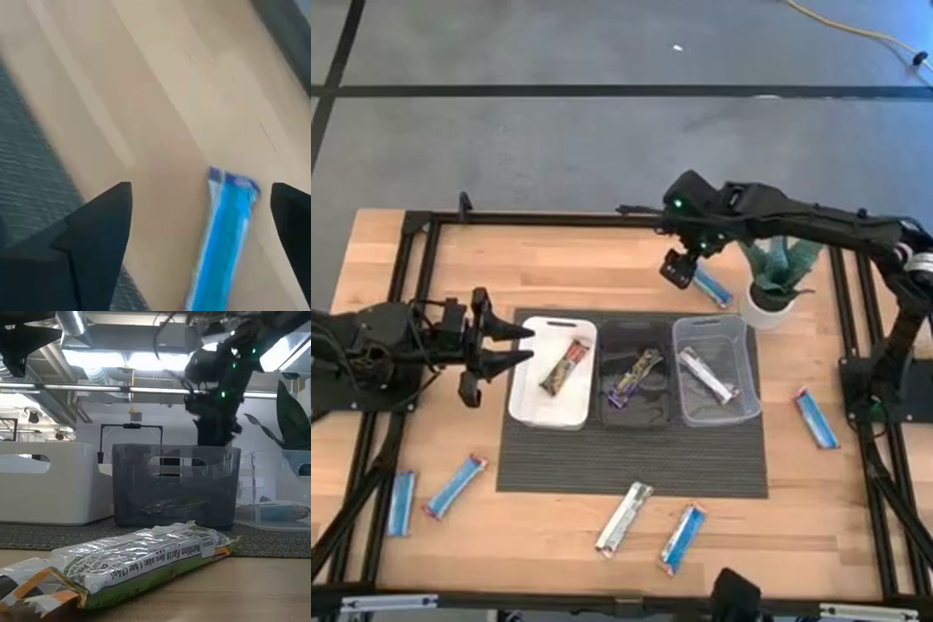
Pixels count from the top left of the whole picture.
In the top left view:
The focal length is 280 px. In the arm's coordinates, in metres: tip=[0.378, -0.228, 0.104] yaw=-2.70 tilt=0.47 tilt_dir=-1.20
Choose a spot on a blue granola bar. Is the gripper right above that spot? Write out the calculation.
Blue granola bar: pixel (225, 232)
Going straight down, the gripper lands at: (183, 194)
Error right in the picture ≈ 0.028 m
Error up in the picture ≈ -0.027 m
Picture right, in the arm's axes = (cos(yaw), sin(yaw)) = (cos(-2.70), sin(-2.70)) = (-0.904, -0.427)
Picture up, in the arm's axes = (-sin(yaw), cos(yaw)) = (0.427, -0.904)
Move = error right · picture right + error up · picture up = 0.028 · (-0.904, -0.427) + (-0.027) · (0.427, -0.904) = (-0.037, 0.012) m
Target = tip + move = (0.378, -0.228) + (-0.037, 0.012) = (0.341, -0.216) m
Length of the move = √((-0.037)² + 0.012²) = 0.039 m
Lined up (within 0.02 m)? 0.039 ≥ 0.02, so no
